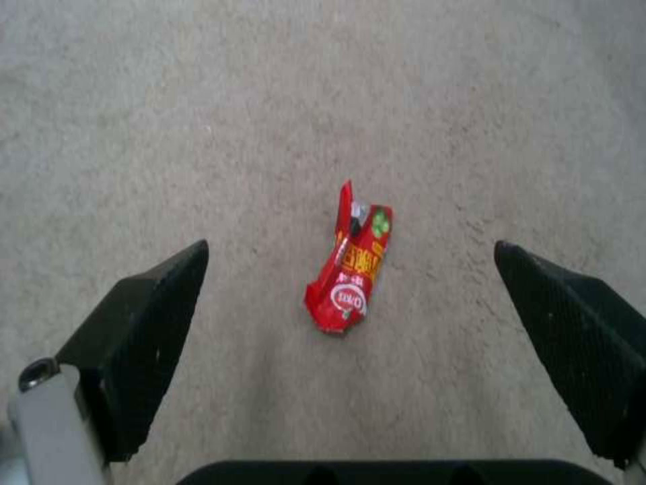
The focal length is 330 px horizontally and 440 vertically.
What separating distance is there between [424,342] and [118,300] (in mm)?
167

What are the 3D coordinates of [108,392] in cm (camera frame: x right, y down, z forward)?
(-4.5, 2.3, 6.8)

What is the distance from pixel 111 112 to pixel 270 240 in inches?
5.15

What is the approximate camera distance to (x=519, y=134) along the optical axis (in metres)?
0.28

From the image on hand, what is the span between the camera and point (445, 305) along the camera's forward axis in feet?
0.69

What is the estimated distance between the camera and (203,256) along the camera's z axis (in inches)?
4.54

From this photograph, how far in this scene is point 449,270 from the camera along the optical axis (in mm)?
221

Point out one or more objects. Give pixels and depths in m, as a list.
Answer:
- red wrapper (348, 272): 0.196 m

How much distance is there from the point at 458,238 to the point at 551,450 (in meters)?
0.11

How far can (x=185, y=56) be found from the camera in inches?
9.86

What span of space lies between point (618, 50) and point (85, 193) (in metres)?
0.50

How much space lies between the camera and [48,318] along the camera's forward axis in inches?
6.72

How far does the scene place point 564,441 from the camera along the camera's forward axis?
0.626 feet

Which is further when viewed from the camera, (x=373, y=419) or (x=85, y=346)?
(x=373, y=419)

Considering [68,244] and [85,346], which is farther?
[68,244]

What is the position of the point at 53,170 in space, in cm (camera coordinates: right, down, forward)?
(-16.7, -3.4, 20.0)

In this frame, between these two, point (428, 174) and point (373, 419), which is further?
point (428, 174)

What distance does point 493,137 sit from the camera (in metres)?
0.27
